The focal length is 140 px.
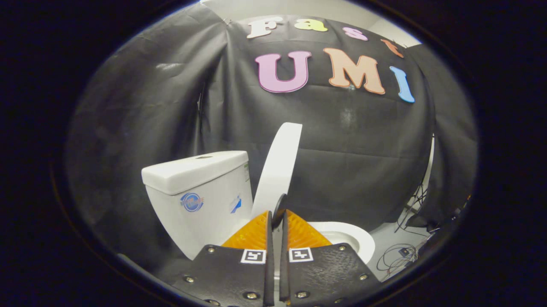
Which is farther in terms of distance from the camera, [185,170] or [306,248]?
[185,170]

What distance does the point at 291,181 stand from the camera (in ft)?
2.49

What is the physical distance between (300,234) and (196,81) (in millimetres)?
786

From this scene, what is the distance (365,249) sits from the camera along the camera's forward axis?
296 mm

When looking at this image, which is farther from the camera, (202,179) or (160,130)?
(160,130)

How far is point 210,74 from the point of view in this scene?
2.031 feet

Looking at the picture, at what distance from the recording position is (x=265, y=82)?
0.71m

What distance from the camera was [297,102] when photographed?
0.70 meters

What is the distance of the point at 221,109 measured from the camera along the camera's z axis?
68.4cm

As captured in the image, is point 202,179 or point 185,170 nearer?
point 185,170

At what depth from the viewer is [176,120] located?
18.35 inches

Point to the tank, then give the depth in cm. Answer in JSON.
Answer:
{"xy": [196, 187], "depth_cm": 23.0}

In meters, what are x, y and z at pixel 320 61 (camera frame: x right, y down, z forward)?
(0.246, -0.648, 0.584)

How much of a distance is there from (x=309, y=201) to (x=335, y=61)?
0.94 m

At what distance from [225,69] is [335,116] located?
0.75 m

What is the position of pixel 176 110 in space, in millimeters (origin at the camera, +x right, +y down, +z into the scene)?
(-434, -239, 450)

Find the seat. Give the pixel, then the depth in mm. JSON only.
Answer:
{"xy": [348, 237], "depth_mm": 381}

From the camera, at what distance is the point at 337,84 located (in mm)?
607

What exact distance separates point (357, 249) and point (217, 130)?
0.86 meters

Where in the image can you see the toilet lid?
(280, 164)
